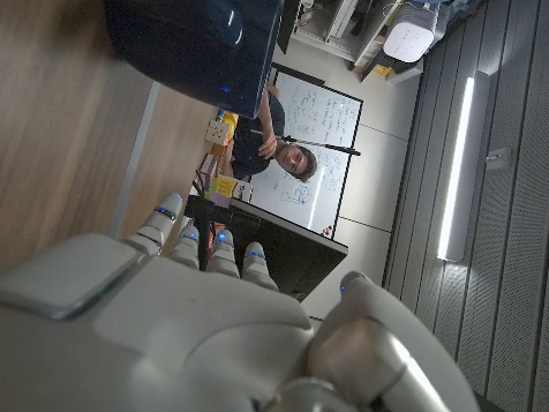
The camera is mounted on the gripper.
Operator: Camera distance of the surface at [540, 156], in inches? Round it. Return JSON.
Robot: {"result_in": 51}
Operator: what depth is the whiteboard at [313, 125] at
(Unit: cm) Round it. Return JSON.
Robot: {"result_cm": 198}
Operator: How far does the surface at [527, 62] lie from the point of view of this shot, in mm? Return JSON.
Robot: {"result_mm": 1493}
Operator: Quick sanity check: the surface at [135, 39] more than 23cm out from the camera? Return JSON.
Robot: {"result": false}
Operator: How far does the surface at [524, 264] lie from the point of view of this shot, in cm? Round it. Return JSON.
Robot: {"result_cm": 125}
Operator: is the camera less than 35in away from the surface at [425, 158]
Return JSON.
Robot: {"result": false}
